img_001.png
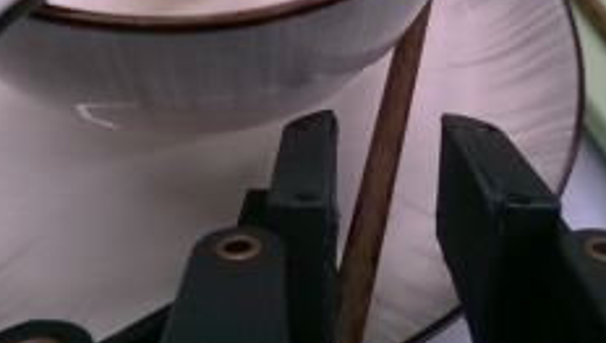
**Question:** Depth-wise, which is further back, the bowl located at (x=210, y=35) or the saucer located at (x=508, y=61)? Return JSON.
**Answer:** {"result": "saucer"}

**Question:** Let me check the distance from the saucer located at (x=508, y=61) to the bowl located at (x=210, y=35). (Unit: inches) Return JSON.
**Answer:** {"result_in": 4}

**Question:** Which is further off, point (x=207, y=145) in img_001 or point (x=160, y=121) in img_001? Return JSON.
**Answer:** {"result": "point (x=207, y=145) in img_001"}

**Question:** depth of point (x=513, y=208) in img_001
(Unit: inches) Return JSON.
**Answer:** {"result_in": 3}

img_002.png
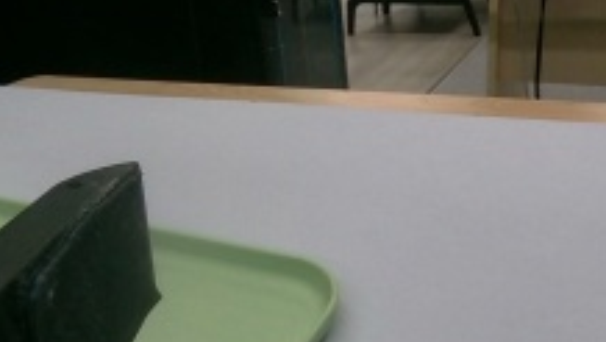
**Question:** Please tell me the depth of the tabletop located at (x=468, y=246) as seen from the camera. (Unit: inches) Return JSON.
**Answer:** {"result_in": 12}

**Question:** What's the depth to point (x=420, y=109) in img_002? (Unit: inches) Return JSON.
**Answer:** {"result_in": 22}

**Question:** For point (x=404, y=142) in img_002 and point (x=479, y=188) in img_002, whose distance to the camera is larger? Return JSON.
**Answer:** {"result": "point (x=404, y=142) in img_002"}

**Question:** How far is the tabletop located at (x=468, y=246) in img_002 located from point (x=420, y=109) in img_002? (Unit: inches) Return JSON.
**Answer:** {"result_in": 10}

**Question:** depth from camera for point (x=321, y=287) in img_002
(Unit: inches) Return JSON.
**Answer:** {"result_in": 11}

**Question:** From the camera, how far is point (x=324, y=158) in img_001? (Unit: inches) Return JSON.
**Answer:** {"result_in": 3}

